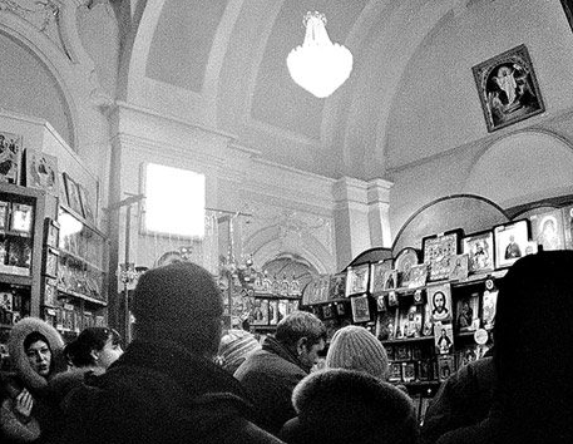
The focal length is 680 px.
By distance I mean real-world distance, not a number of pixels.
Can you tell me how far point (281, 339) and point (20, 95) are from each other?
4.95 metres

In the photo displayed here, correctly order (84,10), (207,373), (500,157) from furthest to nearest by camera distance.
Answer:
(500,157) → (84,10) → (207,373)

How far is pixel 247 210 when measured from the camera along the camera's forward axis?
9.36 metres

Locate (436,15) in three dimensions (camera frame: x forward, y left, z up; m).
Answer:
(9.81, -2.21, 3.03)

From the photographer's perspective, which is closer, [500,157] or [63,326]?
[63,326]

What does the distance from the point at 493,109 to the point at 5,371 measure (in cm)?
699

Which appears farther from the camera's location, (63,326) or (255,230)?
(255,230)

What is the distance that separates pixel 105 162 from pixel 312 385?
6256mm

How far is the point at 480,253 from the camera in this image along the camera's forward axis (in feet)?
21.7

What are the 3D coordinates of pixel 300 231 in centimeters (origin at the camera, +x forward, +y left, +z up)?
(991, -21, -14)

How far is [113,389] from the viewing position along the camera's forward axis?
1.46 meters

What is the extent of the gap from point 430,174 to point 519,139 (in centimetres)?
150

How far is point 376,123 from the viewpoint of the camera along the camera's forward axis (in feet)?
34.9

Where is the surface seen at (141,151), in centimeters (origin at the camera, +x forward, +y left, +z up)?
(793, 168, 82)

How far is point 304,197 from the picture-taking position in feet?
33.0

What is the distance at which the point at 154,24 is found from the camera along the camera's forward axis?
26.4 ft

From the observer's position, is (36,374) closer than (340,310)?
Yes

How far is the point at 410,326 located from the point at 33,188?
396 centimetres

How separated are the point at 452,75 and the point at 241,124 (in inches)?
125

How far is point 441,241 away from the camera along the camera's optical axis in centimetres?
705

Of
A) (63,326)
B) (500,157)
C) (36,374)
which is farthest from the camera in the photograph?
(500,157)

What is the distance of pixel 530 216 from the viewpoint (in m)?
6.40

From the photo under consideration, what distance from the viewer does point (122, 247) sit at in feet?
24.6
